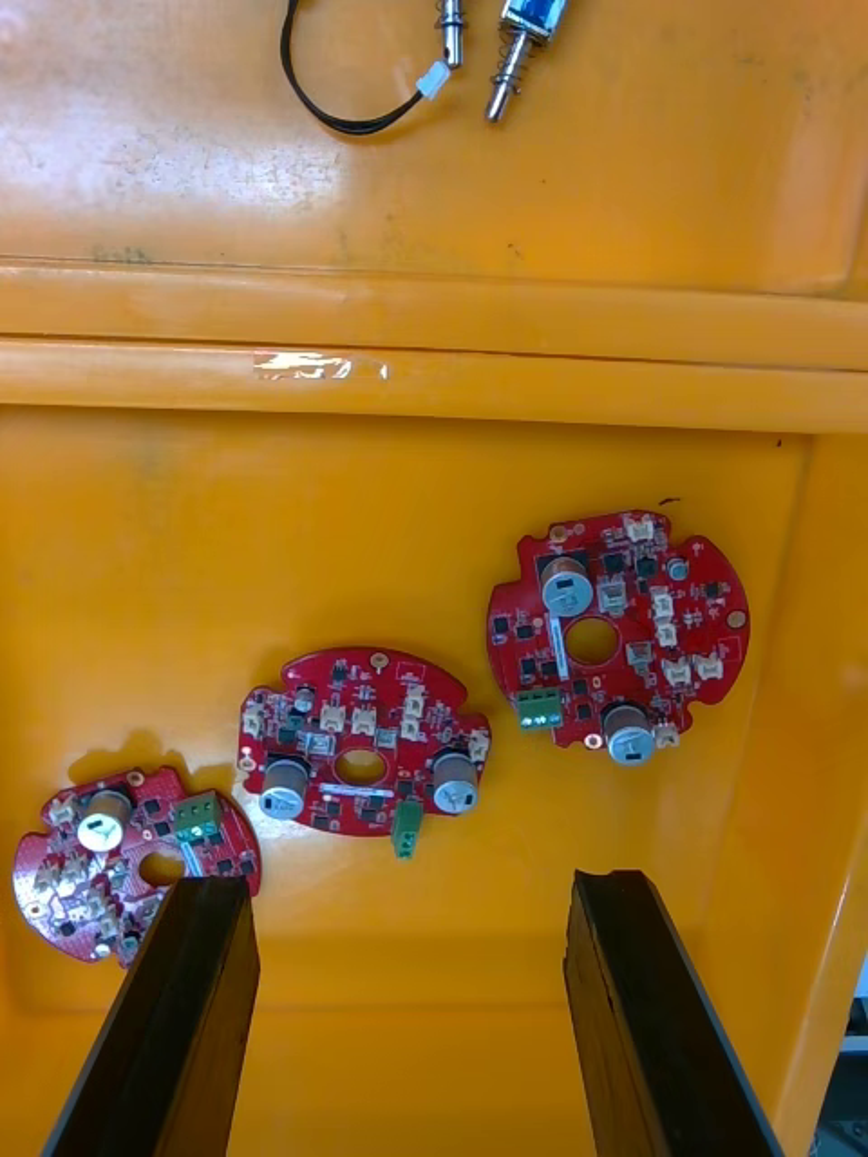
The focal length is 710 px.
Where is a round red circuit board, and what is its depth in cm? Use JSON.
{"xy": [398, 716], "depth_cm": 25.4}
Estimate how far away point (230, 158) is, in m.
0.208
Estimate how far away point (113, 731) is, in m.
0.268
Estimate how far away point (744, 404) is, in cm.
17.2
